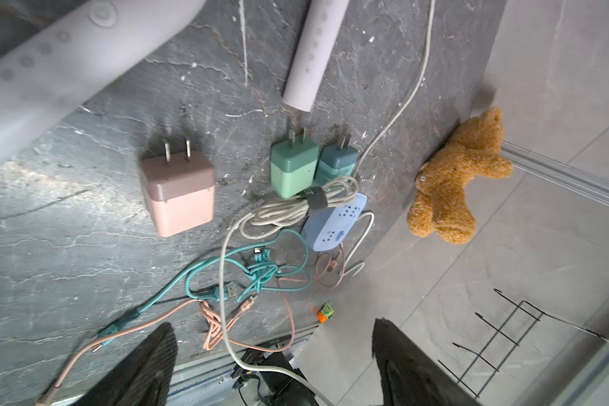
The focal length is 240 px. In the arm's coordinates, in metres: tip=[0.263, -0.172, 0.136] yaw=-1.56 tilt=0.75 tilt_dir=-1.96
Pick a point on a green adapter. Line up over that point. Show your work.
Green adapter: pixel (291, 165)
Going straight down, the gripper lands at: (175, 204)
Gap right in the picture ≈ 0.100 m
Gap up in the picture ≈ -0.015 m, ignoring height (the point only appears above the landing spot because of the viewpoint)
Picture right, in the arm's axes = (cos(yaw), sin(yaw)) = (cos(-1.56), sin(-1.56)) = (0.011, -1.000)
Picture up, in the arm's axes = (-sin(yaw), cos(yaw)) = (1.000, 0.011)
Move = gap right * picture right + gap up * picture up = 0.100 * (0.011, -1.000) + (-0.015) * (1.000, 0.011) = (-0.014, -0.100) m
New position = tip + move = (0.263, -0.172) + (-0.014, -0.100) = (0.249, -0.272) m
Distance to move = sqrt((-0.014)^2 + (-0.100)^2) = 0.101 m
Lined up to begin with (within 0.02 m)? 0.101 >= 0.02, so no
